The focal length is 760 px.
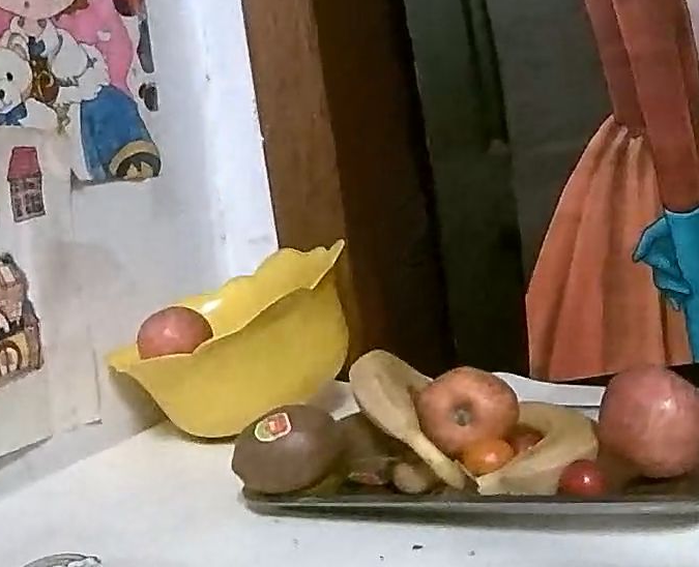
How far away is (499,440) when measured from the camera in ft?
1.489

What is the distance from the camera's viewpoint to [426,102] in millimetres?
955

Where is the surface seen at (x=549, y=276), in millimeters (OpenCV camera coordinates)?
(259, -13, 987)

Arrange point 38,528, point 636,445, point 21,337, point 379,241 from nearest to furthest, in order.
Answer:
point 636,445 < point 38,528 < point 21,337 < point 379,241

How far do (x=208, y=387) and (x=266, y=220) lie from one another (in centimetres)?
28.1

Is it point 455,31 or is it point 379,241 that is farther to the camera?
point 455,31

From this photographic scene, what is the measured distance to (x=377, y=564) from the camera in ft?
1.197

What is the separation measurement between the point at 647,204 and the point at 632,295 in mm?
125

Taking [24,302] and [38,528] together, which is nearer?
[38,528]

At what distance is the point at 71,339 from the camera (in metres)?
0.622

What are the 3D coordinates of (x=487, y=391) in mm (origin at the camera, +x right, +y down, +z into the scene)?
(86, 66, 475)

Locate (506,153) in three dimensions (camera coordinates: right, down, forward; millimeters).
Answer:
(200, -169, 969)

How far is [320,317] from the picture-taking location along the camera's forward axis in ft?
1.991

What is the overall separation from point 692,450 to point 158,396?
1.337ft

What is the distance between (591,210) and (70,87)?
2.159 ft

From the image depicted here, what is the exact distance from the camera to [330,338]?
0.620m

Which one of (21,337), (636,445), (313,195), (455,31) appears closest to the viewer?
(636,445)

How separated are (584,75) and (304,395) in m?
0.622

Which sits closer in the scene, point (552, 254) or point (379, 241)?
point (379, 241)

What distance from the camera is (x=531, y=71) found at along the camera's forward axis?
0.963 metres

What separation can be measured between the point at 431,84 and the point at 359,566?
28.17 inches

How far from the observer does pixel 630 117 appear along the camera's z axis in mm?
979

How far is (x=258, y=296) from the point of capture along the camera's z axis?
2.412 ft
